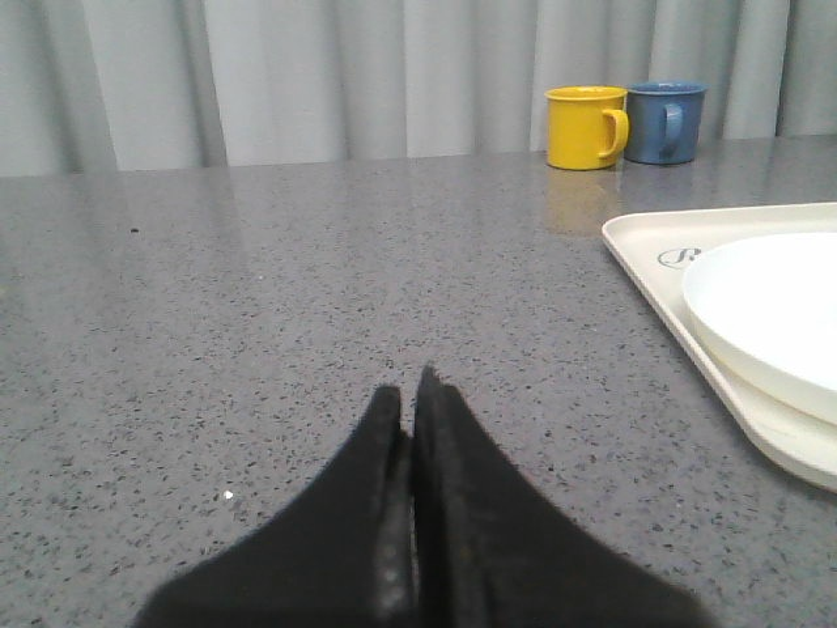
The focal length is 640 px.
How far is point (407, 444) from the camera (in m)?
0.11
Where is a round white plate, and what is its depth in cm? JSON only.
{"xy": [760, 295], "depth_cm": 33.8}
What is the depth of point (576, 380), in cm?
27.9
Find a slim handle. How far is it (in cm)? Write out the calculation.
Position in the image: (672, 114)
Edge pixels: (670, 153), (674, 103)
Size in pixels = sqrt((674 - 670)^2 + (153 - 103)^2) = 50 px
Real size: about 4.4 cm
Distance from the camera = focal length * real size / size in pixels = 640 * 4.4 / 50 = 56.3 cm
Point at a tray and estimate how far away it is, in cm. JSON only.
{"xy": [655, 245], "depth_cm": 41.5}
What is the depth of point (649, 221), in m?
0.43
